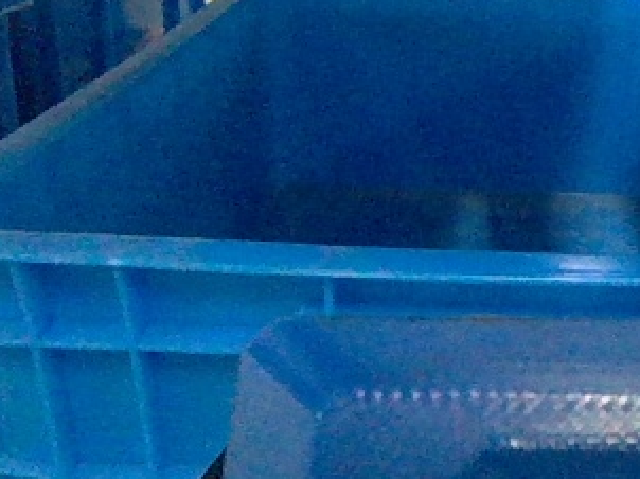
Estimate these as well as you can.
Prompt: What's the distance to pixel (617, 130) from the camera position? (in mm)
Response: ~597 millimeters.

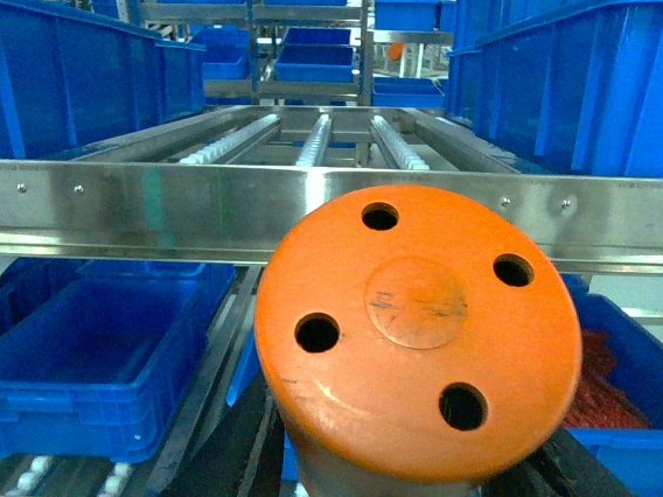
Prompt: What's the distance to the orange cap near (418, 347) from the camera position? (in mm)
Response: ~63 millimeters.

